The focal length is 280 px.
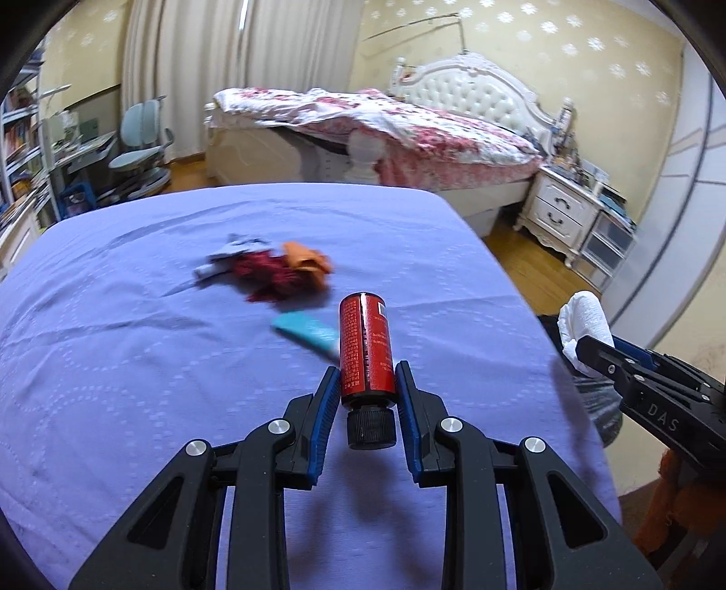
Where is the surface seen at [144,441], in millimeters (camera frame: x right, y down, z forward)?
(-131, 81, 111)

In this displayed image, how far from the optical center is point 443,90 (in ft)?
6.580

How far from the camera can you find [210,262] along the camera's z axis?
21.3 centimetres

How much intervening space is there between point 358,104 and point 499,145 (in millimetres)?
747

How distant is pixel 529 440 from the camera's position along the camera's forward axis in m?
0.063

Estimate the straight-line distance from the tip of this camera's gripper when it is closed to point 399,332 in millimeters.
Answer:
77

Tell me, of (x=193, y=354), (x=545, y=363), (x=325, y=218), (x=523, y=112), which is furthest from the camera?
(x=523, y=112)

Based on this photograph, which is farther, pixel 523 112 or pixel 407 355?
pixel 523 112

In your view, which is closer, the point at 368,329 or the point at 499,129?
the point at 368,329

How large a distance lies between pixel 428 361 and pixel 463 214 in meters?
1.220

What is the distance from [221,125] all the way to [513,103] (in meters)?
2.225

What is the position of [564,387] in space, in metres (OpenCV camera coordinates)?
(0.162, 0.067, 0.177)

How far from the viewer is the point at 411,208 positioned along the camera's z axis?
35.8 centimetres

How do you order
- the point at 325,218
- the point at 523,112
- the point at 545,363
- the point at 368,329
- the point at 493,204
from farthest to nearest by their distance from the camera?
the point at 523,112
the point at 493,204
the point at 325,218
the point at 545,363
the point at 368,329

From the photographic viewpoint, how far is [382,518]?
0.364 ft

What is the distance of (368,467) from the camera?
131mm

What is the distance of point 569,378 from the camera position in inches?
7.23

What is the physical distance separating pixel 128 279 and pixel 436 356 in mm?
286

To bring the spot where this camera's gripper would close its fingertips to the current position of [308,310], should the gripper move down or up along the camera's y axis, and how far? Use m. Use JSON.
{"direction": "up", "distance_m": 0.031}

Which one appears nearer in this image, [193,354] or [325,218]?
[193,354]

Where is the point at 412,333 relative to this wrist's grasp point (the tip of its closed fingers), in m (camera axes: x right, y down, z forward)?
(0.035, -0.014, 0.071)

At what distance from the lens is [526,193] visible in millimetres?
1678

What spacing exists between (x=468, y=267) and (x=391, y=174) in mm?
527

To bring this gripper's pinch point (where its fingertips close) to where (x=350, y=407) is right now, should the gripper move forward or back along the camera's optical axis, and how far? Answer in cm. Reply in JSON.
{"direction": "back", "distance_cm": 2.2}

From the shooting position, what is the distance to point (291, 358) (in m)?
0.174

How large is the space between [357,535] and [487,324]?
18.5 cm

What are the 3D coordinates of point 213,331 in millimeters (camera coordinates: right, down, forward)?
(-108, 18, 178)
